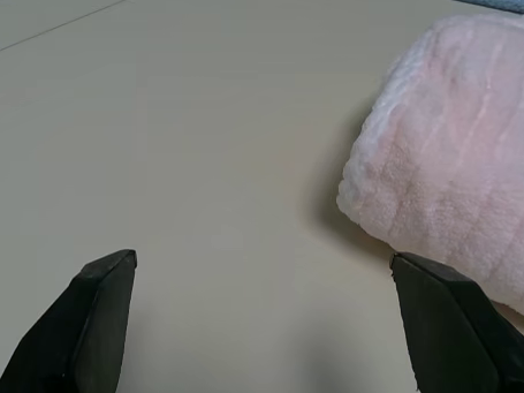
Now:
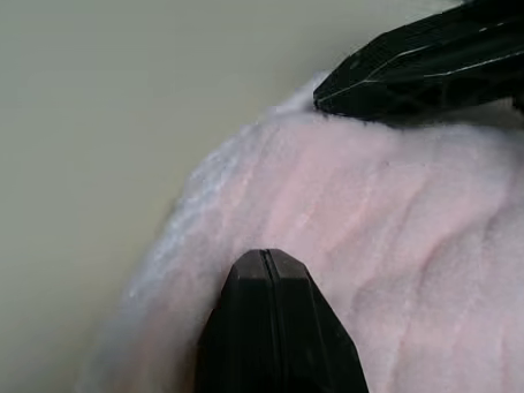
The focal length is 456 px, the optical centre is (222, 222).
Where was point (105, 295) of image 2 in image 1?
[317, 164]
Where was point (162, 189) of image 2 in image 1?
[343, 115]
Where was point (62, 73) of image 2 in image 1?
[257, 50]
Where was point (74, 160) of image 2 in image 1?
[278, 97]
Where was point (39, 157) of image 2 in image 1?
[254, 94]
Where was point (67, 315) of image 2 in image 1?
[294, 171]
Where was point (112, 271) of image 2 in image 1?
[318, 153]
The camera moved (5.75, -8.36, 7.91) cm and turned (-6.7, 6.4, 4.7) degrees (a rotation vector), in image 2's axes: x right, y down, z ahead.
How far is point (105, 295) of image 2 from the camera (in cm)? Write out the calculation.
In image 1: (317, 164)
Lens distortion: small
With the camera's turn undone = (317, 164) rotated by (6.7, -6.4, -4.7) degrees = (259, 105)
Disparity in y = 105 - 295 = -190 px
Pixels from centre = 105 - 222 = -117 px
Depth = (focal length * move down - pixels from centre * move ahead) / disparity = (456 * (-8.36) - (-117) * 7.91) / (-190) = (-3812.16 - (-925.47)) / (-190) = -2886.69 / (-190) = 15.2 cm
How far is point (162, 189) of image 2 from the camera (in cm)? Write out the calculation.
In image 1: (343, 115)
Lens distortion: small
With the camera's turn undone = (343, 115) rotated by (6.7, -6.4, -4.7) degrees = (282, 52)
Disparity in y = 52 - 189 = -137 px
Pixels from centre = 52 - 222 = -170 px
Depth = (focal length * move down - pixels from centre * move ahead) / disparity = (456 * (-8.36) - (-170) * 7.91) / (-137) = (-3812.16 - (-1344.7)) / (-137) = -2467.46 / (-137) = 18.0 cm
